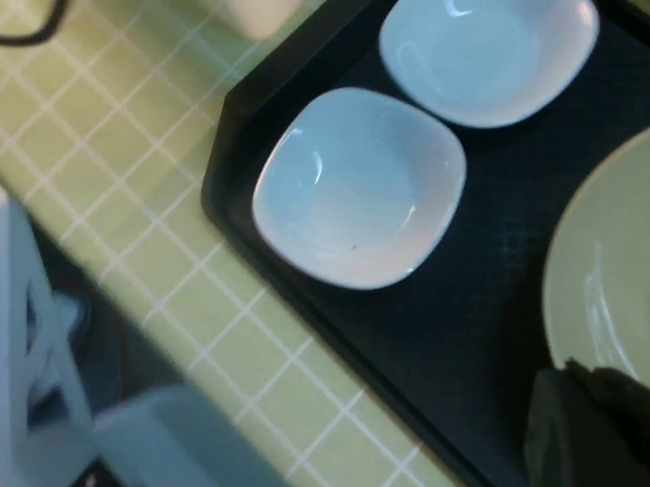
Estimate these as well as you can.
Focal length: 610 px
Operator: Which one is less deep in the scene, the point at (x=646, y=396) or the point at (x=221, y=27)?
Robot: The point at (x=646, y=396)
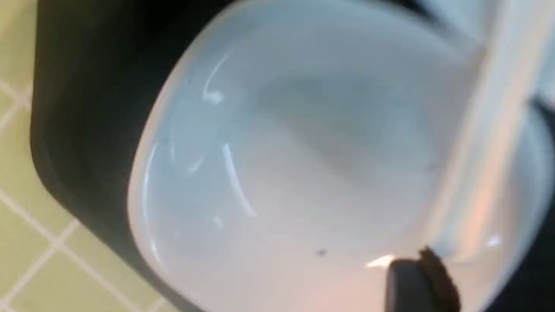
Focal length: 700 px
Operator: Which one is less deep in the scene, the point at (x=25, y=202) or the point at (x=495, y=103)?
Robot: The point at (x=495, y=103)
